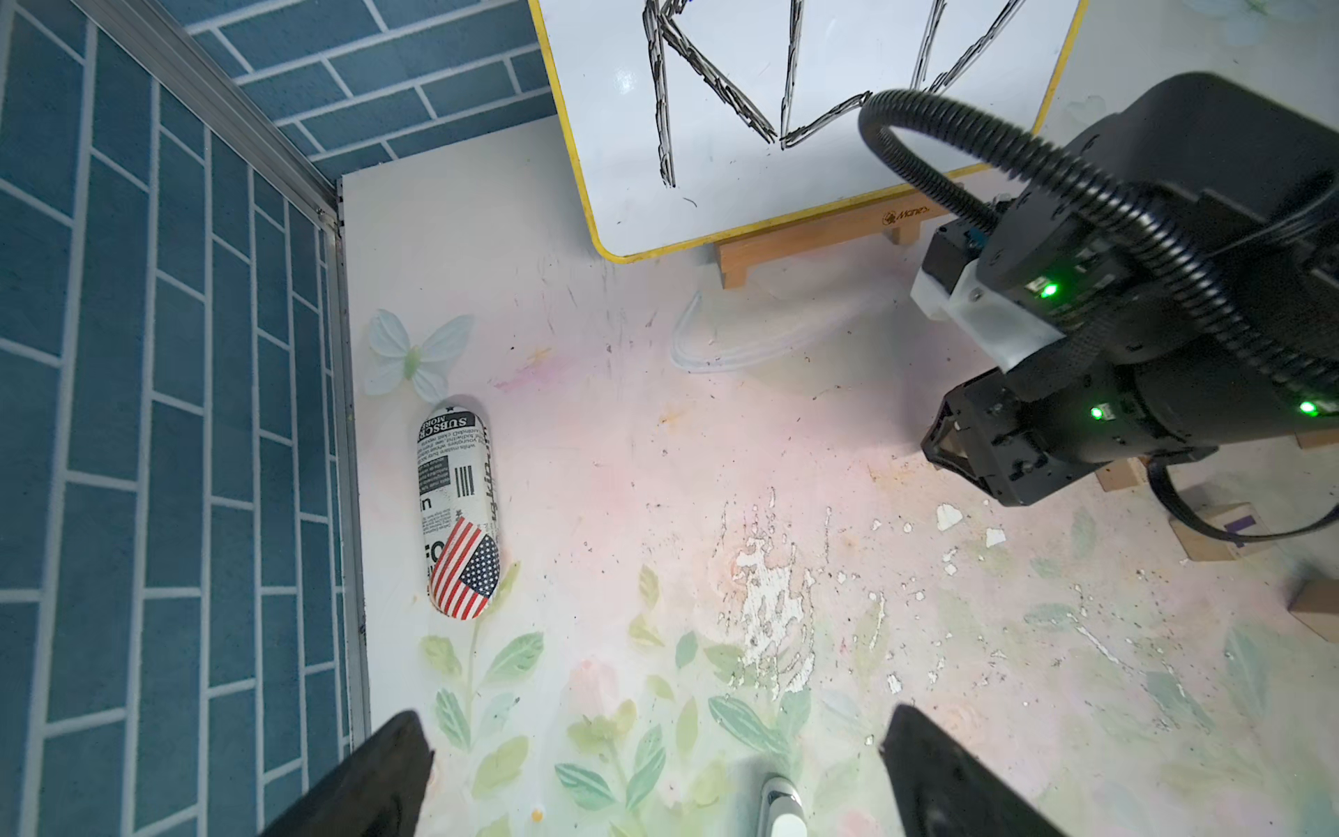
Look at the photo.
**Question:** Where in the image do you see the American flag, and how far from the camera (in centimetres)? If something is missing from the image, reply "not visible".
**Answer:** (458, 506), 37 centimetres

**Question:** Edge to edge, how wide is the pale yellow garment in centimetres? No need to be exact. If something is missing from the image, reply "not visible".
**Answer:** not visible

